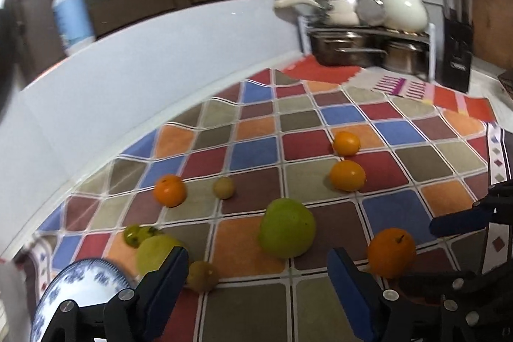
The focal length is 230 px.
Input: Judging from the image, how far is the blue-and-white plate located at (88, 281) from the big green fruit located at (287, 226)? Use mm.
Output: 241 mm
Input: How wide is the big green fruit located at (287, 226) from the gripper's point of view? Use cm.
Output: 4.5 cm
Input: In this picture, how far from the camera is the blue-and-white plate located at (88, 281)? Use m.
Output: 0.200 m
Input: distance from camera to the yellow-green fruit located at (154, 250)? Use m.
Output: 0.173 m
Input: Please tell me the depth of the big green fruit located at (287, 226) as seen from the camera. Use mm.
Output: 170 mm
